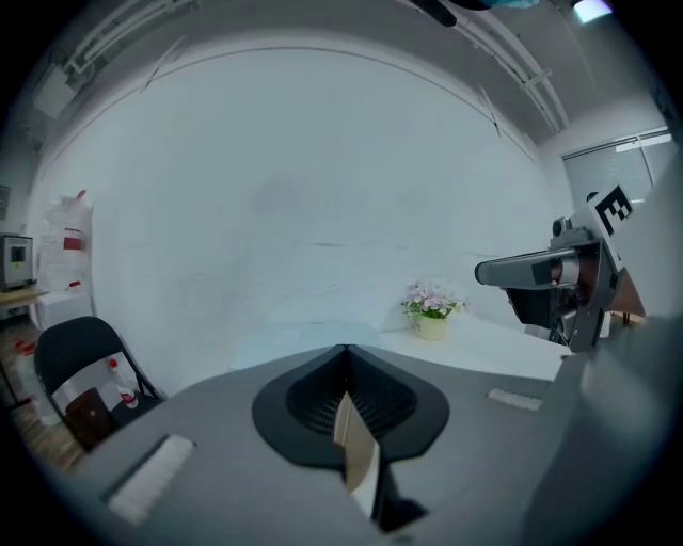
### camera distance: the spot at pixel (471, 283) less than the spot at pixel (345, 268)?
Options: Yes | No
No

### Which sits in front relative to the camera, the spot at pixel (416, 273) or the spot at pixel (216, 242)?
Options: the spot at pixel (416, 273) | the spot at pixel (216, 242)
the spot at pixel (216, 242)

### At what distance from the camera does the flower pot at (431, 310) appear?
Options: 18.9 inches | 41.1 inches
18.9 inches

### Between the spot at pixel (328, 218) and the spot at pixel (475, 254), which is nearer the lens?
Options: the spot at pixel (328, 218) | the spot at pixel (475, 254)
the spot at pixel (328, 218)

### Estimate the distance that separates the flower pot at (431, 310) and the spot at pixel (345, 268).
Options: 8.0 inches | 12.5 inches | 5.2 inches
12.5 inches

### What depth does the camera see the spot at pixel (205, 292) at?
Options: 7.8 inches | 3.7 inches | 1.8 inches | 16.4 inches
16.4 inches

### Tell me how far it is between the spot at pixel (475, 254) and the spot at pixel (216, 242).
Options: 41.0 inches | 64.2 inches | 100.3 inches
41.0 inches

